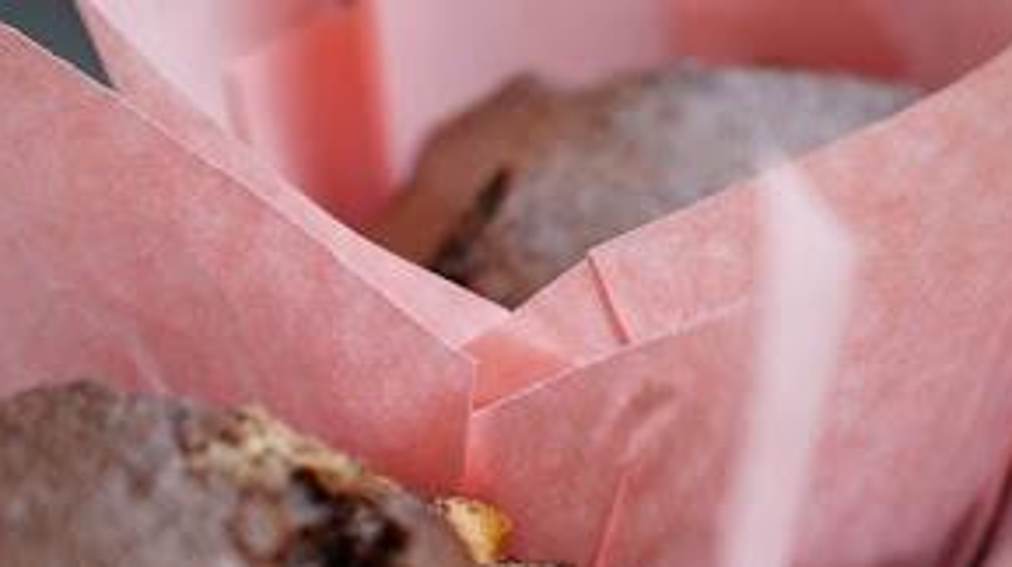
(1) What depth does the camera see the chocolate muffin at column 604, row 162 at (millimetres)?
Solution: Approx. 350 millimetres
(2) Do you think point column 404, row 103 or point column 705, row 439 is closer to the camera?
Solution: Point column 705, row 439
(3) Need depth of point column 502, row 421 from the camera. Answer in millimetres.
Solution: Approx. 298 millimetres
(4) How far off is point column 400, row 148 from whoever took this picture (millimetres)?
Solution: Approx. 374 millimetres
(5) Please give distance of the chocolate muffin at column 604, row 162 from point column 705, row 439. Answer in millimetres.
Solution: Approx. 66 millimetres
